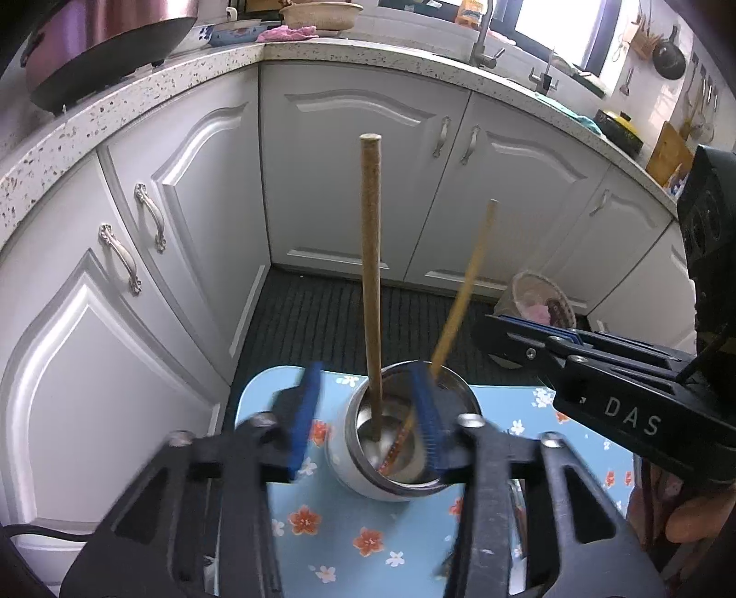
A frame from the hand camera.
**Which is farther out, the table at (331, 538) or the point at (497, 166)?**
The point at (497, 166).

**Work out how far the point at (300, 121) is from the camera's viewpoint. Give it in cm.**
Roughly 53.9 cm.

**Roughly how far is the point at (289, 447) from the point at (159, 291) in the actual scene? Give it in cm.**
Roughly 37.4 cm.

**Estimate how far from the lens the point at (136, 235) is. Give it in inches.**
Roughly 10.0 in.

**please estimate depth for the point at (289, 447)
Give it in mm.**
Roughly 72 mm.

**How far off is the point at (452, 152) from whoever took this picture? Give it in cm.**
Roughly 57.7 cm.

